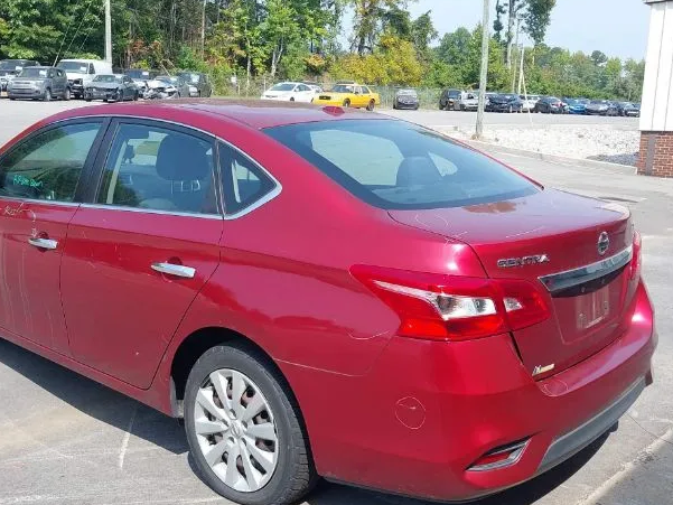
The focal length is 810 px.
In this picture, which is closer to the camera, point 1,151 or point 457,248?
point 457,248

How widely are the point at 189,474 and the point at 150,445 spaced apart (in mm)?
409

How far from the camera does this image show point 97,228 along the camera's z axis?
3918 mm

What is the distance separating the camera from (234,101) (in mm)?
4440

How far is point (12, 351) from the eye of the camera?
5.41 meters

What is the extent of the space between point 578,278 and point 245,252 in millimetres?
1317

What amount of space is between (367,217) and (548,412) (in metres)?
0.99

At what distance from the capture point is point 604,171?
19.8 m

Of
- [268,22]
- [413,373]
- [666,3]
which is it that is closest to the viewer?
[413,373]

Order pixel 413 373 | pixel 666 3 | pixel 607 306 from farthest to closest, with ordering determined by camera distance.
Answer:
pixel 666 3, pixel 607 306, pixel 413 373

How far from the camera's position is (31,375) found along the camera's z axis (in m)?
5.01

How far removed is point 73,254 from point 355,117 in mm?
1611

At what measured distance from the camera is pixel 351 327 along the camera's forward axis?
2.97 m

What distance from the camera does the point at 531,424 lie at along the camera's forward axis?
3.01m

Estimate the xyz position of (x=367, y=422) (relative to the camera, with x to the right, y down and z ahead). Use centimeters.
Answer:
(11, 62, 300)

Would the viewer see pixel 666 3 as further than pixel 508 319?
Yes

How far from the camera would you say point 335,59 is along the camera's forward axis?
2785 inches

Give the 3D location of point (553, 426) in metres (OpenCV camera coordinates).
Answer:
(0.81, 0.65, 3.11)

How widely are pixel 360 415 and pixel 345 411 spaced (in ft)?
0.20

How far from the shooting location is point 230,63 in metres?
64.2

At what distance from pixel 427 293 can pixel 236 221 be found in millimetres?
960

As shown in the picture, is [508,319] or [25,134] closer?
[508,319]

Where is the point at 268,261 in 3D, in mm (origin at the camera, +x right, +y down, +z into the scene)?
(-272, 36, 3222)
